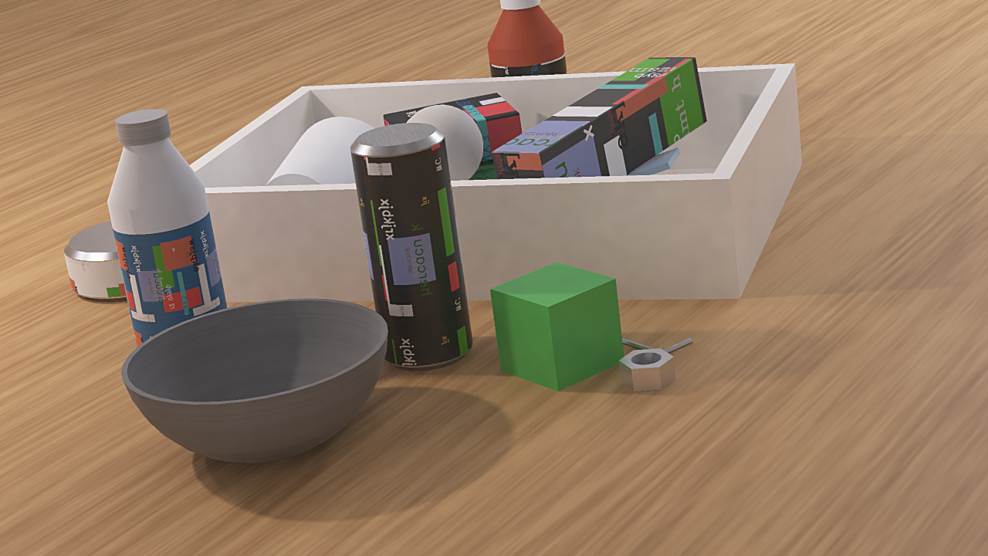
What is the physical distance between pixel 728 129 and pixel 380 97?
0.871 ft

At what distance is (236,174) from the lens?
128.2 cm

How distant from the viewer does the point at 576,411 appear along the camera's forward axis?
96.9 cm

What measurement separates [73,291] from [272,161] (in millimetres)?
182

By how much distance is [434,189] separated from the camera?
1.01 meters

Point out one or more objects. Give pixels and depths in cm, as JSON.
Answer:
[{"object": "nut", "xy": [647, 370], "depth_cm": 97.8}, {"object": "box", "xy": [611, 125], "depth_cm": 118.9}]

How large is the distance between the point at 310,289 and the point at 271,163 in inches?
7.46

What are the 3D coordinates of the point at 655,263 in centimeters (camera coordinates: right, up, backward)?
(9.7, 0.9, -109.9)

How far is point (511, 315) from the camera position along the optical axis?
1009 millimetres

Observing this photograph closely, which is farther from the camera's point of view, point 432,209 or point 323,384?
point 432,209

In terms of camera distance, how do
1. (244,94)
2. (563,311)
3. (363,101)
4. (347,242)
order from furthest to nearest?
(244,94) → (363,101) → (347,242) → (563,311)

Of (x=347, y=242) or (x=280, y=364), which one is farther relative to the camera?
(x=347, y=242)

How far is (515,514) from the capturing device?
0.87 meters

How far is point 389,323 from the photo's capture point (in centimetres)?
104.0

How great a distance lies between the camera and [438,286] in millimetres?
1029

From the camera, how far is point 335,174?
121.2 cm

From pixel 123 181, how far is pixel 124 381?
6.02 inches

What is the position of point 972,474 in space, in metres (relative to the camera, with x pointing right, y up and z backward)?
(0.221, -0.091, -0.849)
